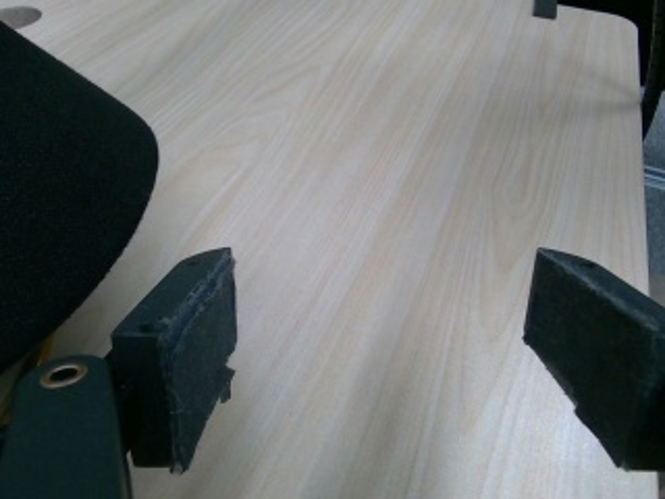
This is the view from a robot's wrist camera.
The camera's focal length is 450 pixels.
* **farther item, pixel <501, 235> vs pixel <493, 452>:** pixel <501, 235>
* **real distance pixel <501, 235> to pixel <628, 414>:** 6.9 in
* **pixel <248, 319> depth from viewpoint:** 8.1 in
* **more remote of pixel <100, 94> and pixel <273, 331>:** pixel <273, 331>
